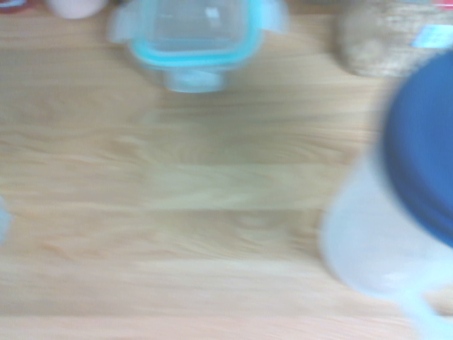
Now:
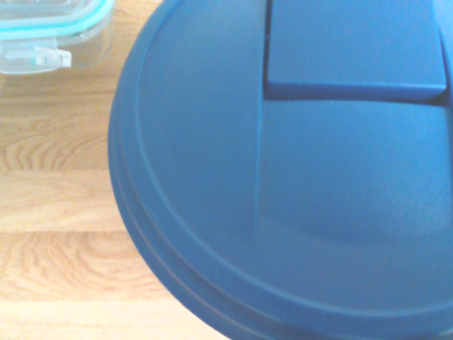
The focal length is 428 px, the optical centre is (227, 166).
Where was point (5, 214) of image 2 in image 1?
[172, 196]
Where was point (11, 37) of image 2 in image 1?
[186, 64]
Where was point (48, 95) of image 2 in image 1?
[191, 107]
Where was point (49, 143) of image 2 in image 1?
[197, 144]
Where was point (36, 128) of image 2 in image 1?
[186, 132]
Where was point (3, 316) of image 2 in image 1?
[180, 270]
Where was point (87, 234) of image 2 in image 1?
[236, 212]
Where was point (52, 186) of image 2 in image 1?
[203, 176]
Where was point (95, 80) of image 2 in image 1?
[226, 95]
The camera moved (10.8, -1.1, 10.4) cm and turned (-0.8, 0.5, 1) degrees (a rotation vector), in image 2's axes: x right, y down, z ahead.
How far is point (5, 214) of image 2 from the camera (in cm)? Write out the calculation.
In image 1: (172, 196)
Lens distortion: small
Corrected for the turn = (172, 196) rotated by (0.8, -0.5, -1) degrees = (169, 191)
Parallax in x = 169 − 5 = 164 px
Pixels from centre = 169 − 227 = -58 px
Depth = (focal length × move right − pixels from centre × move ahead) / parallax = (428 × 10.8 − (-58) × 10.4) / 164 = (4622.4 − (-603.2)) / 164 = 5225.6 / 164 = 31.9 cm
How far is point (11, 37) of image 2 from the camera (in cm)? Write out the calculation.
In image 1: (186, 64)
Lens distortion: small
Corrected for the turn = (186, 64) rotated by (0.8, -0.5, -1) degrees = (180, 58)
Parallax in x = 180 − 11 = 169 px
Pixels from centre = 180 − 227 = -47 px
Depth = (focal length × move right − pixels from centre × move ahead) / parallax = (428 × 10.8 − (-47) × 10.4) / 169 = (4622.4 − (-488.8)) / 169 = 5111.2 / 169 = 30.2 cm
